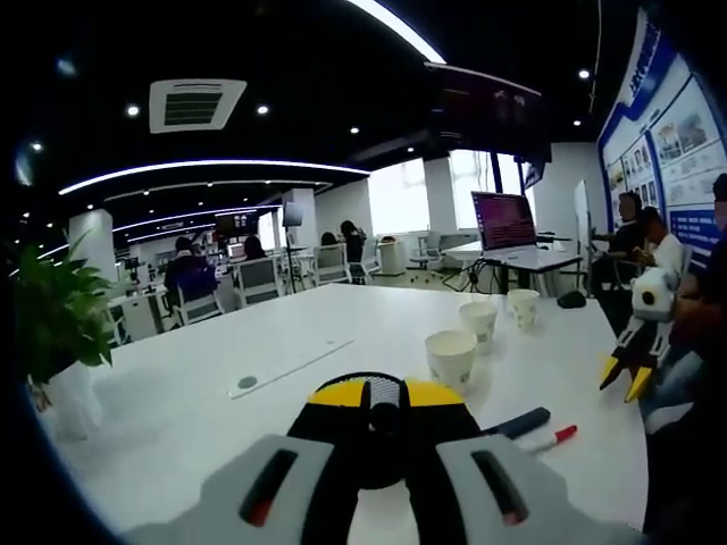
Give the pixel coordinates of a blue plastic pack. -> There isn't a blue plastic pack in this view.
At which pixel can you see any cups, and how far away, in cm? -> (451, 358), 27.4 centimetres
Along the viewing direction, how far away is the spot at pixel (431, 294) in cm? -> The spot at pixel (431, 294) sits about 83.4 centimetres away.
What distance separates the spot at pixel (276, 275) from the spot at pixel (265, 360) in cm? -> I get 233.2 centimetres.
